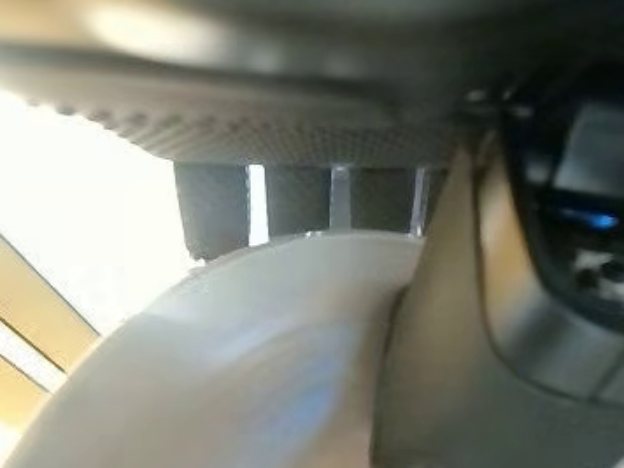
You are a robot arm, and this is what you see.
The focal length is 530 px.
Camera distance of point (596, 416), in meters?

Depth: 0.056 meters.

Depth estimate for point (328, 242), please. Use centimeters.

Approximately 10.7 centimeters.

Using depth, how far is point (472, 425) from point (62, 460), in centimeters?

Around 7.4 centimeters.

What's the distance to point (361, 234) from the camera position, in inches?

4.2 inches.

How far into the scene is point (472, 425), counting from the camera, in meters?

It's roughly 0.069 meters from the lens.

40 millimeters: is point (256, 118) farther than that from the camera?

yes

